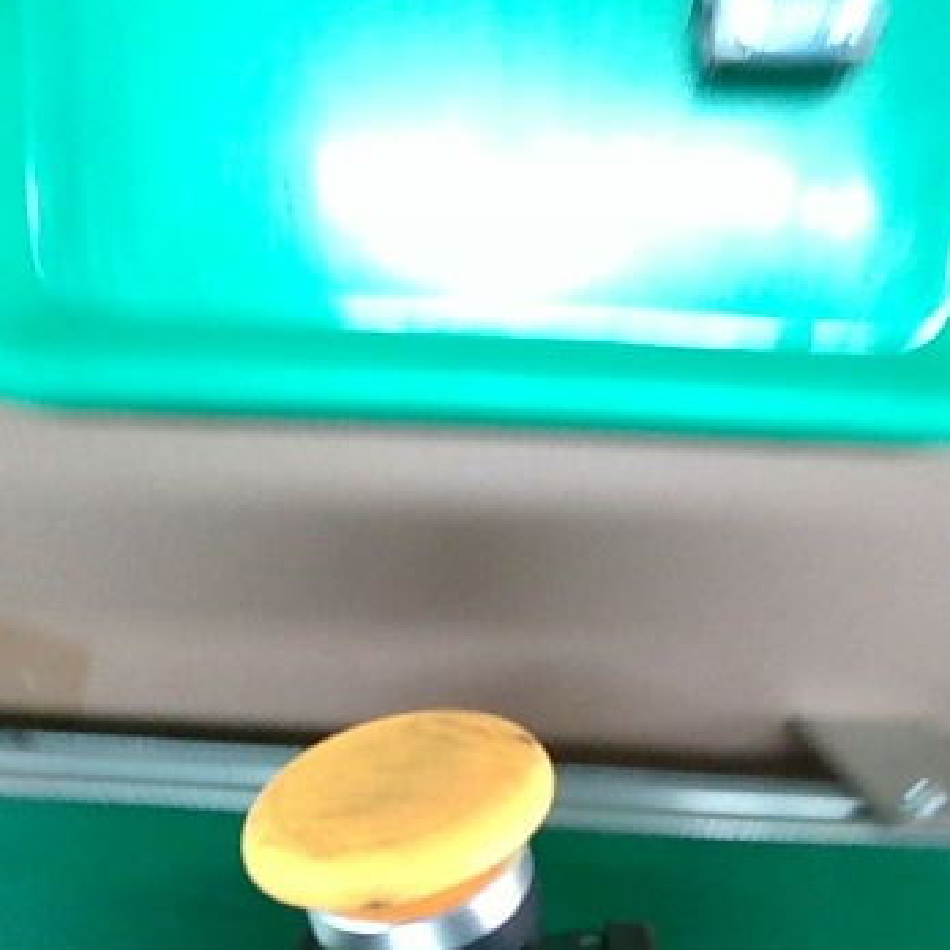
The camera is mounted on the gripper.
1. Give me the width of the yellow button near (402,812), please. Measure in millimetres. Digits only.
39
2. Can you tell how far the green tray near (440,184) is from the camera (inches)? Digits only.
9.4
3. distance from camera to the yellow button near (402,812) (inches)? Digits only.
5.1
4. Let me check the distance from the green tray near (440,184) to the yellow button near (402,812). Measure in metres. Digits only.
0.162
